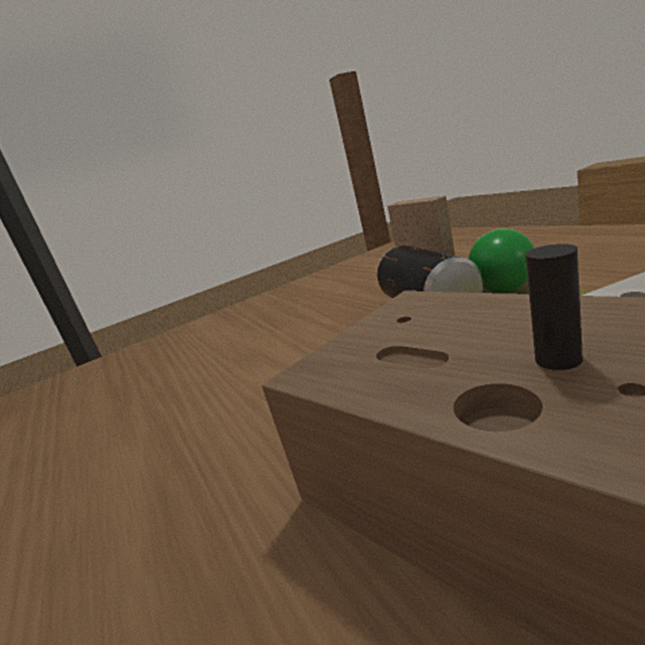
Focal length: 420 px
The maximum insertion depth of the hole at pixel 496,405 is 0.012 m.
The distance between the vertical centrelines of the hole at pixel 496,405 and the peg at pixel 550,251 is 0.040 m.
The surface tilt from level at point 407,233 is 90 degrees.
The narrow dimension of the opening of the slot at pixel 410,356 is 0.017 m.
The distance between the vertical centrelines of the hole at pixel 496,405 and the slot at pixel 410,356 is 0.058 m.
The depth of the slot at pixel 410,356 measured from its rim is 0.004 m.
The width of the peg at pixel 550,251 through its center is 0.017 m.
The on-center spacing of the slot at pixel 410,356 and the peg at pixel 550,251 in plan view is 0.064 m.
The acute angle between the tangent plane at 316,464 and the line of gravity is 0 degrees.
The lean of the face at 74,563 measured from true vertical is 90 degrees.
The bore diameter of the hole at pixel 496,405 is 0.031 m.
